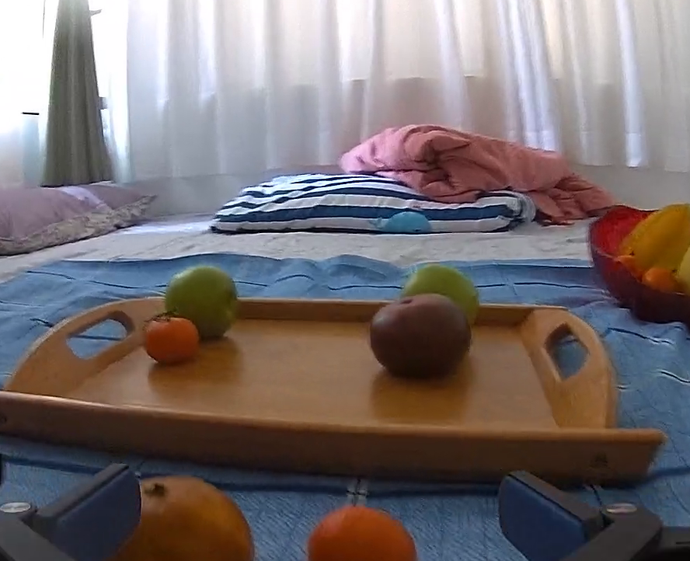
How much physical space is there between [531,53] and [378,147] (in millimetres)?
657

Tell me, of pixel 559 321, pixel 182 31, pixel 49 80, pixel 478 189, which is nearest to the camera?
pixel 559 321

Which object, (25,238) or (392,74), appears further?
(392,74)

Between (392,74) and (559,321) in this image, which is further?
(392,74)

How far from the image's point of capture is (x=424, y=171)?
123.8cm

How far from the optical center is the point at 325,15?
167.1cm

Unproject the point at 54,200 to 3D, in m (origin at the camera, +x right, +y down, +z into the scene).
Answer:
(-0.789, -0.233, 1.438)

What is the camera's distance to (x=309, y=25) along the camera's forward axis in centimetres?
169.0

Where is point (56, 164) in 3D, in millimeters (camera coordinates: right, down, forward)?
(-895, -380, 1637)

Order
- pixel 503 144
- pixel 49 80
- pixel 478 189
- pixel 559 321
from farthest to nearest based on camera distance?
1. pixel 49 80
2. pixel 503 144
3. pixel 478 189
4. pixel 559 321

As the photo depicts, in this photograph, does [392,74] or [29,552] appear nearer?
[29,552]

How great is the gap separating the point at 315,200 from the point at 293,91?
651 millimetres

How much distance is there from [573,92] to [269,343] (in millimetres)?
1532

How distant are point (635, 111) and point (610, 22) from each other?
0.960ft

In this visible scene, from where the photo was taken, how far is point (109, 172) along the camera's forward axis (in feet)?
5.873

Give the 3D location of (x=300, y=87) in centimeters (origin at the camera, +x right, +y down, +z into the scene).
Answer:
(-13.4, -60.4, 174.2)

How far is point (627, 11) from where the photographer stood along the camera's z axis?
152.8cm

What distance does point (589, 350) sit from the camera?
31.7 cm

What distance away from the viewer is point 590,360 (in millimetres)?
306

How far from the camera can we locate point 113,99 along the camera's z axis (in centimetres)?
177.4

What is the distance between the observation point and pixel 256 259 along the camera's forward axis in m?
0.728

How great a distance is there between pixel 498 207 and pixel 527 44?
752 mm

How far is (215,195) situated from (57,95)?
0.618m
